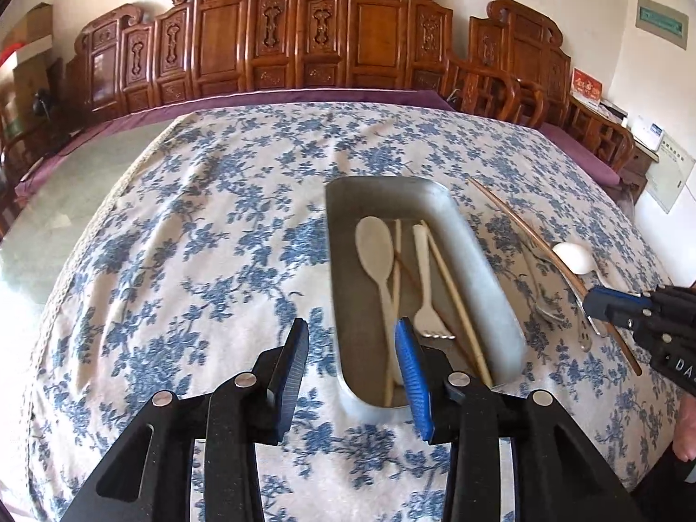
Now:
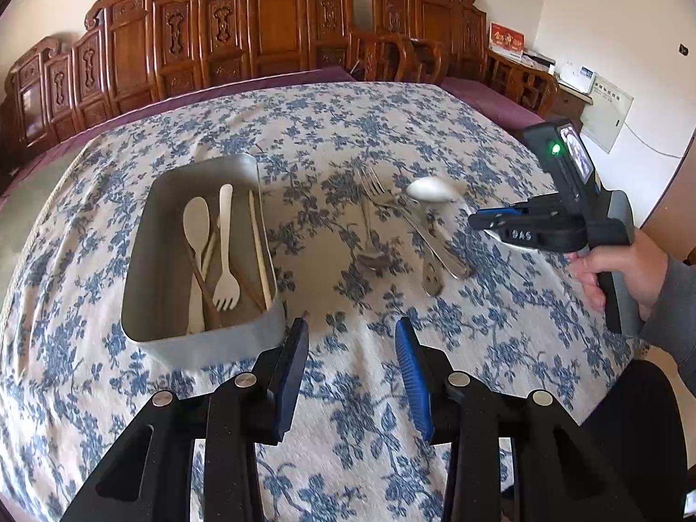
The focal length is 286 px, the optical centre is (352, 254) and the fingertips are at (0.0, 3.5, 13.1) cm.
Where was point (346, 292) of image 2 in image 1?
[530, 343]
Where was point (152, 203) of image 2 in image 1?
[325, 211]
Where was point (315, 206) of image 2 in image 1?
[488, 250]
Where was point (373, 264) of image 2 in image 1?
[546, 318]
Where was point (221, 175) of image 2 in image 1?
[400, 197]
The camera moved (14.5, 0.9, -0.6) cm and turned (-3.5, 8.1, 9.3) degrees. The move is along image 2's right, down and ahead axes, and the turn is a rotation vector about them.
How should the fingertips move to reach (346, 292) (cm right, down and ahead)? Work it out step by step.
Same point in image 1: (530, 343)
Lens distortion: too large to triangulate
Depth ≈ 24.5 cm
Right of the camera = (x - centre x) · depth / focal length = (346 - 352) · 24.5 / 286 = -0.5 cm
Down from the camera = (y - centre y) · depth / focal length = (292 - 254) · 24.5 / 286 = 3.3 cm
From the fingertips = (right, down, depth) - fingertips = (-0.5, 3.3, 24.5) - (0.0, 3.5, 13.1) = (-0.5, -0.2, 11.4) cm
Would closing now pinch that exact spot? no
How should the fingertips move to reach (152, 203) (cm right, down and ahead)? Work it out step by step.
Same point in image 1: (325, 211)
Lens distortion: too large to triangulate
Depth ≈ 23.9 cm
Right of the camera ≈ -20.6 cm
Down from the camera ≈ -5.3 cm
From the fingertips = (right, down, depth) - fingertips = (-20.6, -5.3, 23.9) - (0.0, 3.5, 13.1) = (-20.6, -8.8, 10.8) cm
Would closing now pinch that exact spot? no
